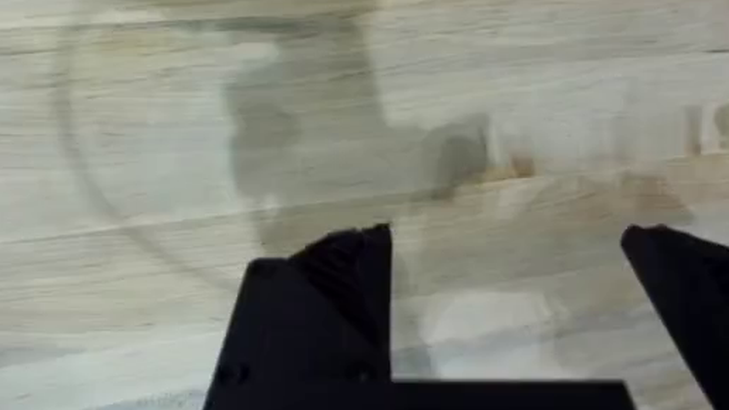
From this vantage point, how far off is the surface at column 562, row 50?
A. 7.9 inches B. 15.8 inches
B
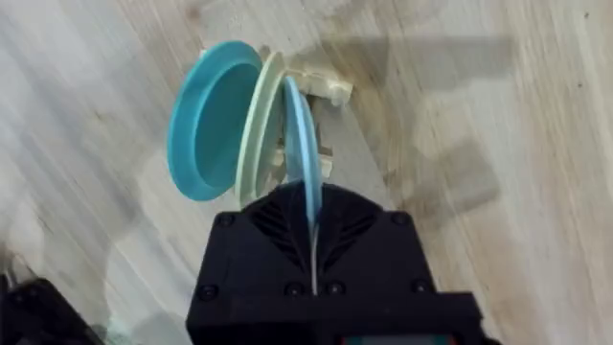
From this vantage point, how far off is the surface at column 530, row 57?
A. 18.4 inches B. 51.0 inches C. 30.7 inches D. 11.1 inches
D
